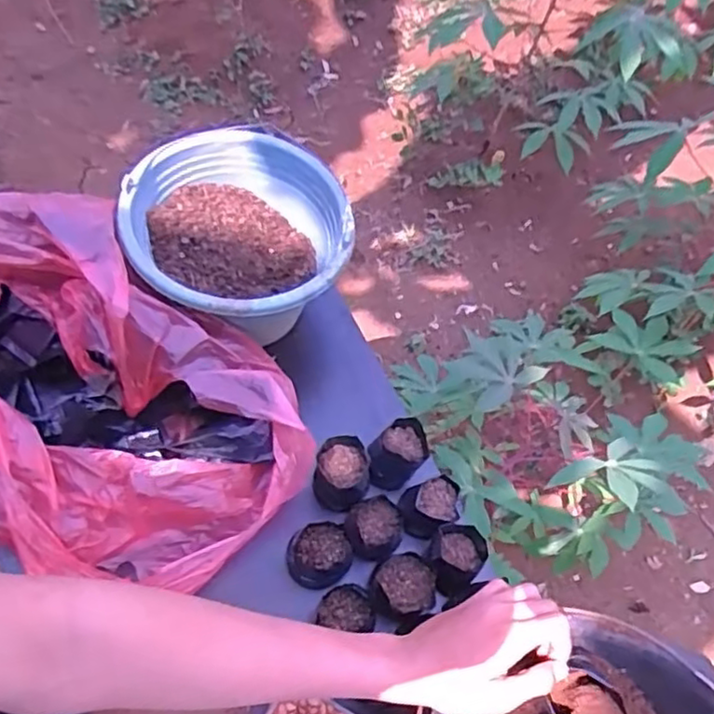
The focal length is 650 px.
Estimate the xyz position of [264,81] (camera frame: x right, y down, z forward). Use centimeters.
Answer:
(-29.8, -85.3, 223.7)

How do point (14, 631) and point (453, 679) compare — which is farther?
point (453, 679)

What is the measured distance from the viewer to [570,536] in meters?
1.215

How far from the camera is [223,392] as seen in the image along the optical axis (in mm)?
674

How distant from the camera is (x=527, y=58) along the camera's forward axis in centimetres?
241.4

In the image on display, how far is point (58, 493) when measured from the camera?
64.2cm

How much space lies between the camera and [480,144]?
7.274 ft

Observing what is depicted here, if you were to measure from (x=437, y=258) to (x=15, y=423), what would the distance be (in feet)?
4.847

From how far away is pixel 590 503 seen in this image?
4.449 feet

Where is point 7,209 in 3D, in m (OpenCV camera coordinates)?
(-0.355, -0.144, 0.690)

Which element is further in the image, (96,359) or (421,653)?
(96,359)

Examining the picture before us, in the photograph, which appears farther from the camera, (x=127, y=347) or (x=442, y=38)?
(x=442, y=38)

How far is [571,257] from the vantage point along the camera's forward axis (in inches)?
85.49

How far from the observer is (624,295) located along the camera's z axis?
4.834ft

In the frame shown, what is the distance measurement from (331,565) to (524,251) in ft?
5.180

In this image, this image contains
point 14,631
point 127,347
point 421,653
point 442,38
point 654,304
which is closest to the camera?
point 14,631

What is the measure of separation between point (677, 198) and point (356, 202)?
35.33 inches

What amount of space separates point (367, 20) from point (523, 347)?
169.1 cm

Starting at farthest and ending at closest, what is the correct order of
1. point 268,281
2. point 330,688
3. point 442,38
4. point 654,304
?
point 442,38 > point 654,304 > point 268,281 > point 330,688

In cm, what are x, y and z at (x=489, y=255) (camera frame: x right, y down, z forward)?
(39.9, -28.9, 205.0)

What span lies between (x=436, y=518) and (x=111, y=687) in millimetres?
442

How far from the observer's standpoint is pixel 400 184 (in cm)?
213.7

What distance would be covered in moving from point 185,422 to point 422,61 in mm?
2071
